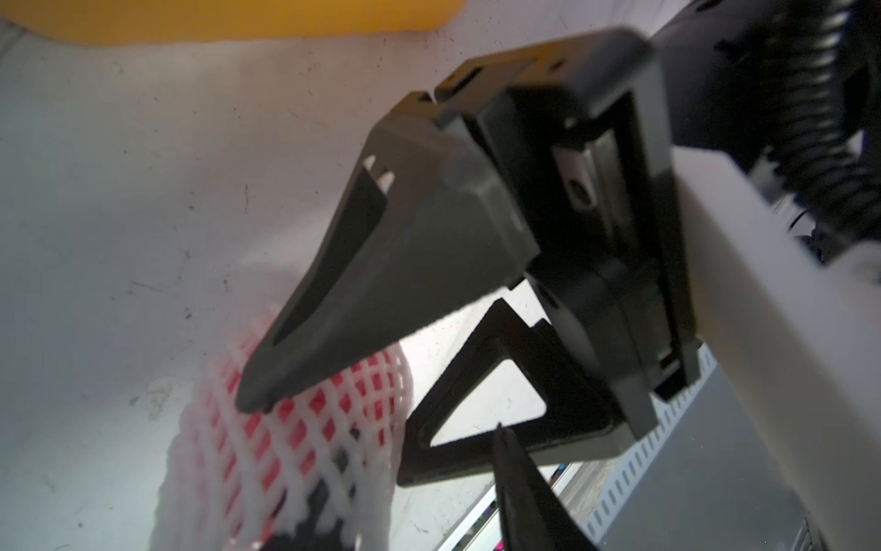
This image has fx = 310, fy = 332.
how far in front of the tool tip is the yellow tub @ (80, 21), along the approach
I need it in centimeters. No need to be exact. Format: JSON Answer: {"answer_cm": 7}
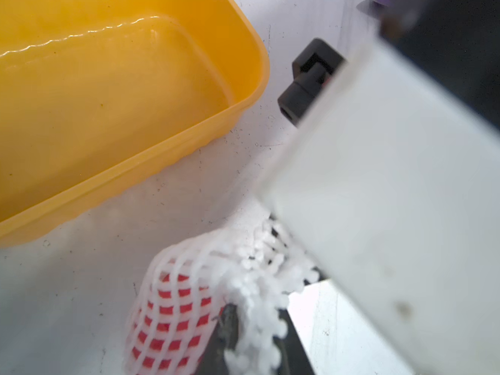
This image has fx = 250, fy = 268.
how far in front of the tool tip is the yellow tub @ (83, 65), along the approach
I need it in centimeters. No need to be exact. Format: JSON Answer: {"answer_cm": 17}
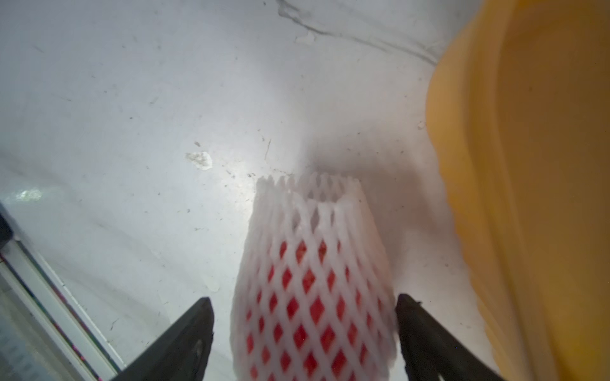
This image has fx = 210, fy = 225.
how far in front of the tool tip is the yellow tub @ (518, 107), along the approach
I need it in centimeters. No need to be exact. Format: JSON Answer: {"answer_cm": 5}
